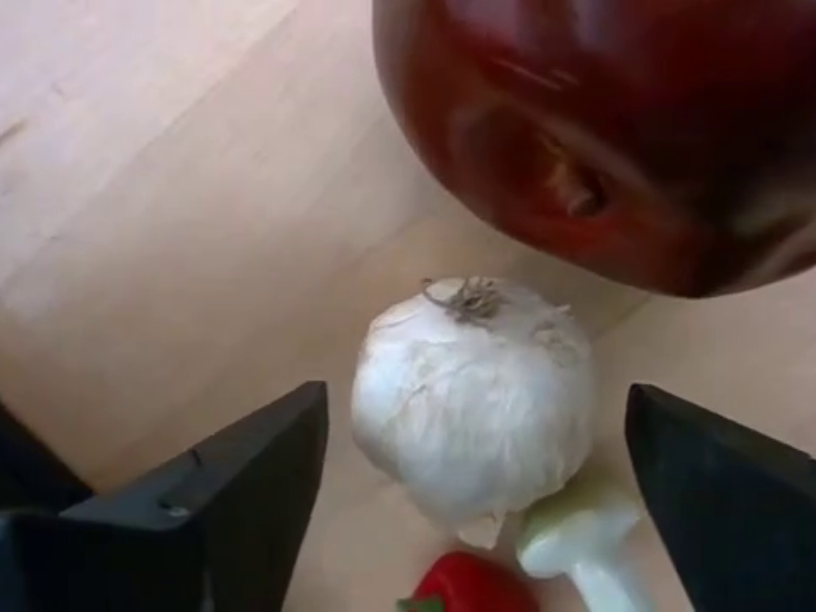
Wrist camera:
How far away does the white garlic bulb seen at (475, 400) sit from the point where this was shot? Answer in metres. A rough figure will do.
It's roughly 0.09 metres from the lens.

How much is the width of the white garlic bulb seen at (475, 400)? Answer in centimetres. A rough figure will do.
Somewhere near 4 centimetres.

